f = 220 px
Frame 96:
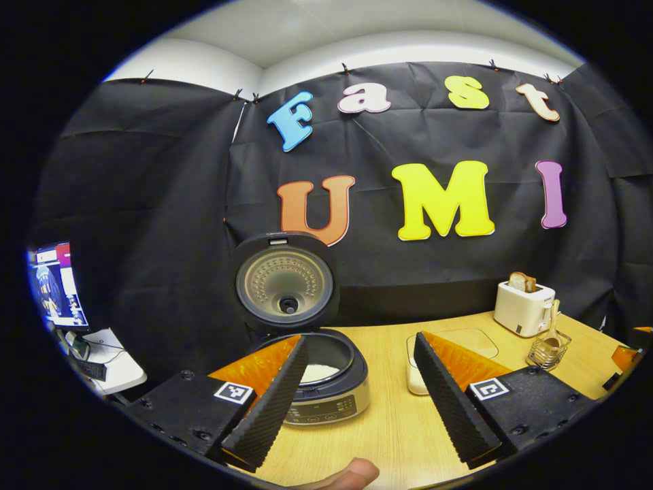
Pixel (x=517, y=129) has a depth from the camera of 44.3 centimeters.
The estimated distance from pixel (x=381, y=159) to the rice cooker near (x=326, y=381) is 73.8 centimeters.
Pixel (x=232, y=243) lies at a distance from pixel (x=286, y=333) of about 59.2 centimeters.
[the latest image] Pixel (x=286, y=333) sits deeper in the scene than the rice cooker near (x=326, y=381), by 16.9 centimeters.
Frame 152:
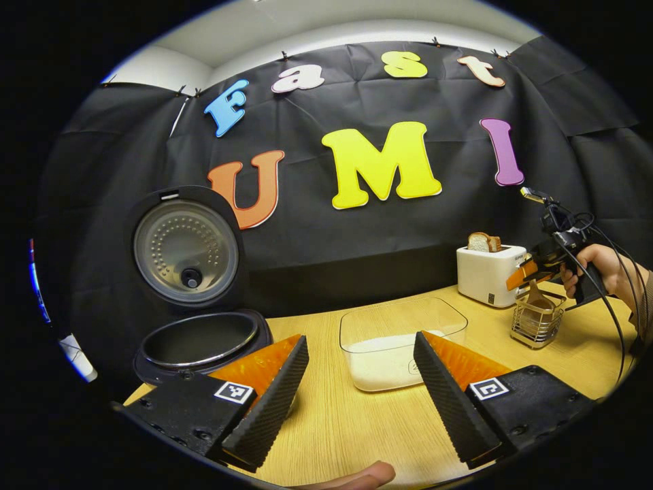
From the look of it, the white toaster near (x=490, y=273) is 38.4 centimeters from the camera.
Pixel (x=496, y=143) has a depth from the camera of 46.1 centimeters.
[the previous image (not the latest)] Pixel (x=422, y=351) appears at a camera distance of 11.4 centimeters.
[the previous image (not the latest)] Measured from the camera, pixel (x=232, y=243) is 87.5 centimeters away.
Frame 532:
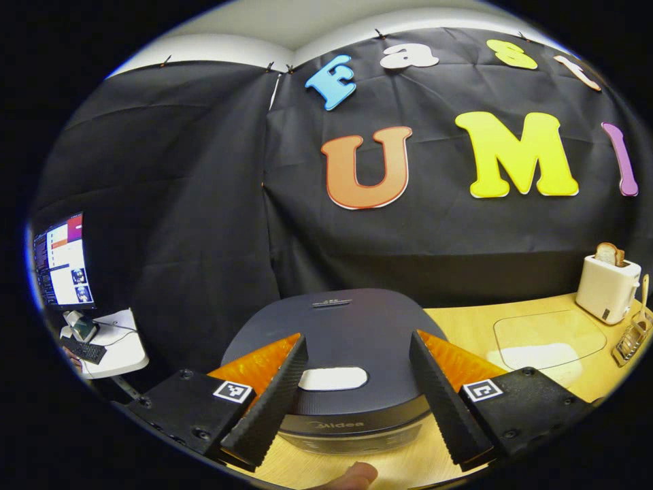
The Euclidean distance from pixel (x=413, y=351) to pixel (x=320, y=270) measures 62.3 centimeters.
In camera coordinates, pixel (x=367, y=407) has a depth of 9.3 centimeters.
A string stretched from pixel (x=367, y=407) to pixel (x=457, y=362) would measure 6.2 centimeters.
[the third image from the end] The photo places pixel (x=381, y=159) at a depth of 68.7 centimeters.
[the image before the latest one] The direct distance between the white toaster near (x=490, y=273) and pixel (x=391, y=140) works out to 50.8 centimeters.
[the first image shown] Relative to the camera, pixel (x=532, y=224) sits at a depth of 46.9 centimeters.
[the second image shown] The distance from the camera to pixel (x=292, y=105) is 64.9 centimeters.
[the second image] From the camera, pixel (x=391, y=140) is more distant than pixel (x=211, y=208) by 27.0 centimeters.
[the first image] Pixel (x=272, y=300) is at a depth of 40.9 centimeters.
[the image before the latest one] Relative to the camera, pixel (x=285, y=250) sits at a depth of 64.9 centimeters.
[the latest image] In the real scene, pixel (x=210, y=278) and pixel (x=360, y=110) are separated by 84.7 centimeters, point to point.
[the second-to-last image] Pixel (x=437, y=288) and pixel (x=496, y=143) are 59.5 centimeters apart.
